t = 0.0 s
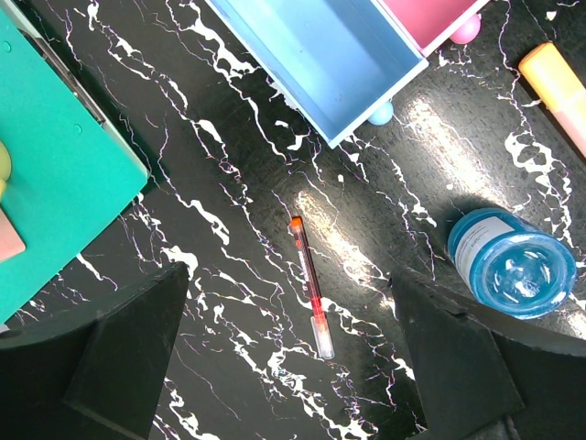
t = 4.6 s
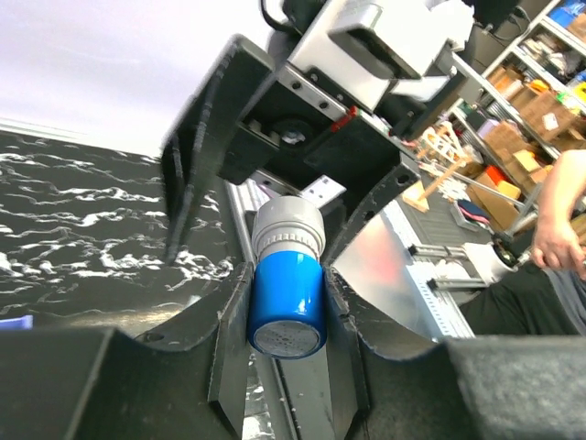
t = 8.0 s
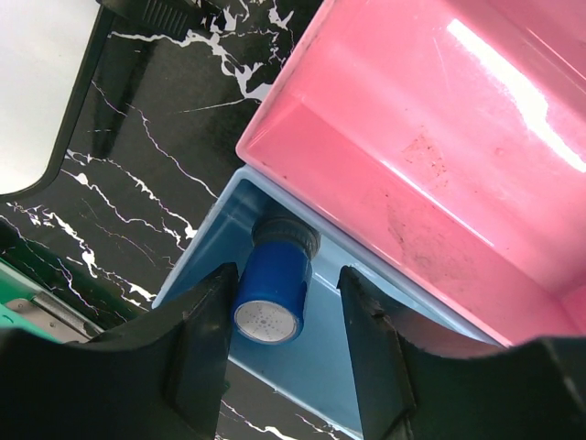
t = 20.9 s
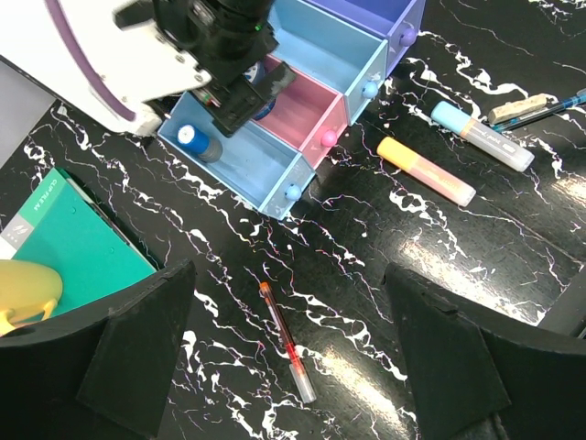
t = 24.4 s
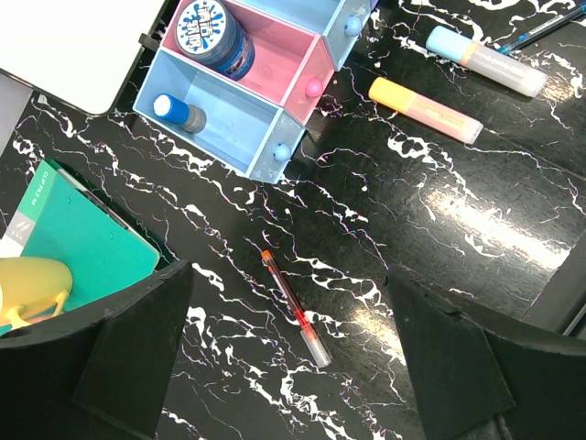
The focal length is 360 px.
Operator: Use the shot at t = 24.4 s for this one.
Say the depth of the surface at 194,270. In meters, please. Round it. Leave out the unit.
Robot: 0.44
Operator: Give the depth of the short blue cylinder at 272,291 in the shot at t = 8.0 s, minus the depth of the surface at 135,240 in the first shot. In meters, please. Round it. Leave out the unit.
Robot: -0.24
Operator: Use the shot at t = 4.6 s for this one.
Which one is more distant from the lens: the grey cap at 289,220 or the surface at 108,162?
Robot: surface at 108,162
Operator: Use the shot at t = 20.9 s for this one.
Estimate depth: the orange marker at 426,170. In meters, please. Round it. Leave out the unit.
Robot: 0.40
